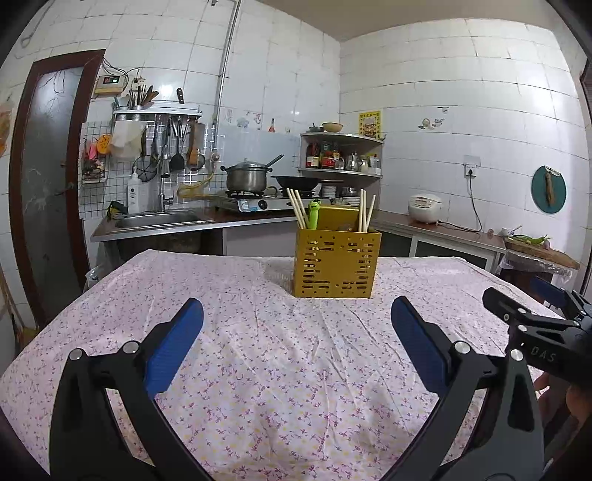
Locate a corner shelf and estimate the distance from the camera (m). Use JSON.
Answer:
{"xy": [340, 155], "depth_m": 1.992}

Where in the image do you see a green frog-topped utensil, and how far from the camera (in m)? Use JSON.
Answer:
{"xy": [313, 215], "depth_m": 0.438}

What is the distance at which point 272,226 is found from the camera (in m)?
1.28

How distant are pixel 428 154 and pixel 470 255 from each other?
3.268 feet

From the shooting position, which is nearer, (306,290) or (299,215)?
(306,290)

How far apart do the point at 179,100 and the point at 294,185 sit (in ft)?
3.33

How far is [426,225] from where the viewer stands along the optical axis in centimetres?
132.5

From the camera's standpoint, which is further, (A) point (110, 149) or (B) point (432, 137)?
(B) point (432, 137)

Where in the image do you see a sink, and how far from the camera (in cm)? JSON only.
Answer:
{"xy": [159, 218], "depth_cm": 107.5}

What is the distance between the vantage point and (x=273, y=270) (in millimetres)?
521

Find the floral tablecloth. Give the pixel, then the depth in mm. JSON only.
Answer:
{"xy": [281, 355], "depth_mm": 259}

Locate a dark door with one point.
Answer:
(48, 178)

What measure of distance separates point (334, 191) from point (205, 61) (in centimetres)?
159.3

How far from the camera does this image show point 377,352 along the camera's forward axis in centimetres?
26.7

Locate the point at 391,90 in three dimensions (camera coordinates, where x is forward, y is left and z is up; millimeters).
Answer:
(1699, -902, 1371)

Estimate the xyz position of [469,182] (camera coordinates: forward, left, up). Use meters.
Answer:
(1.353, -1.336, 0.411)

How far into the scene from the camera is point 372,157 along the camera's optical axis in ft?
6.22

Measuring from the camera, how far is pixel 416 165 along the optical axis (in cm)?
167.9

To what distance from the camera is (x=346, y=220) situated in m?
0.47

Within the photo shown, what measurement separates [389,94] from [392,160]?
26.29 inches

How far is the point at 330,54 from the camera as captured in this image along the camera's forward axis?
1931 mm

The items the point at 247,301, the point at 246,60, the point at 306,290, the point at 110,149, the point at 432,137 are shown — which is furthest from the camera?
the point at 432,137

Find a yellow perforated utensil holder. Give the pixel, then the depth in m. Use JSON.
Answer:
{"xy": [336, 263], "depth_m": 0.406}
